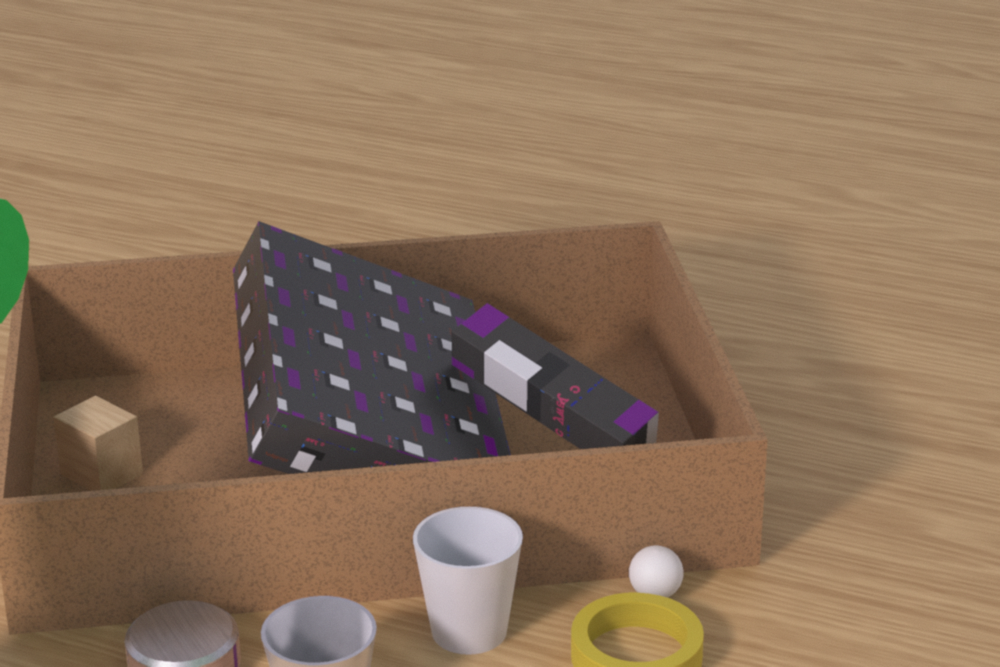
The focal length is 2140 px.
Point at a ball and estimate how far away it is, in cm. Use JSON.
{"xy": [656, 571], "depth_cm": 167.4}
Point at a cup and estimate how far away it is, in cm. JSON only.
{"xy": [468, 592], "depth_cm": 160.0}
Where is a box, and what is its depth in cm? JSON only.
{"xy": [351, 363], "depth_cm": 174.6}
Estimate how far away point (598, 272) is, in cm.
203.6
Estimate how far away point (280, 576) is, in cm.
167.7
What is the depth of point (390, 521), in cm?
166.7
